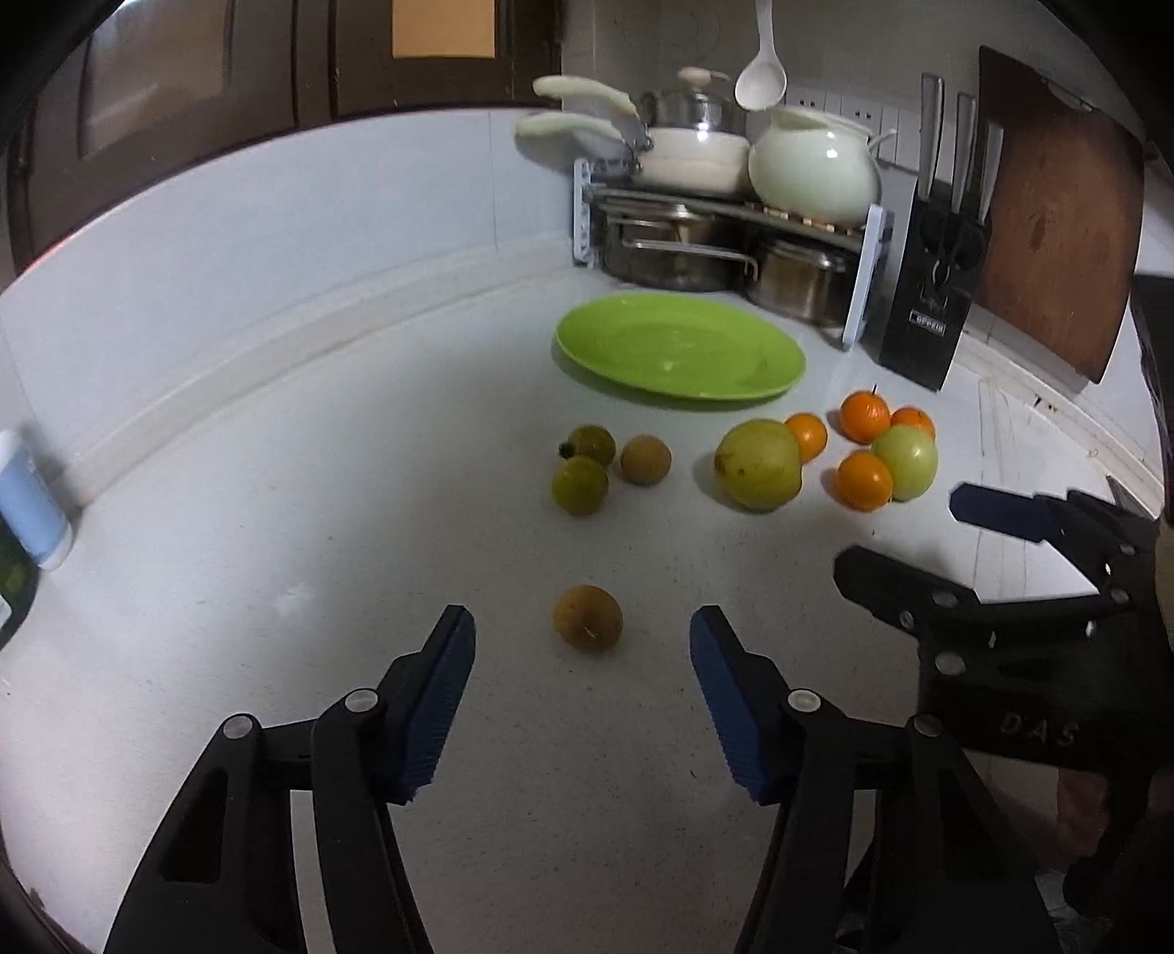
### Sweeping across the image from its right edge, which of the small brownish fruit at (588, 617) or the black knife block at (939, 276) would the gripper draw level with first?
the black knife block

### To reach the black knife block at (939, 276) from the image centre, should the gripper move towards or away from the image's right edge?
towards

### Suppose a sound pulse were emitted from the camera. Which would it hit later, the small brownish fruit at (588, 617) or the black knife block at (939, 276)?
the black knife block

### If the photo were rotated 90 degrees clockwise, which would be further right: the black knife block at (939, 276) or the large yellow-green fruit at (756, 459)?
the black knife block

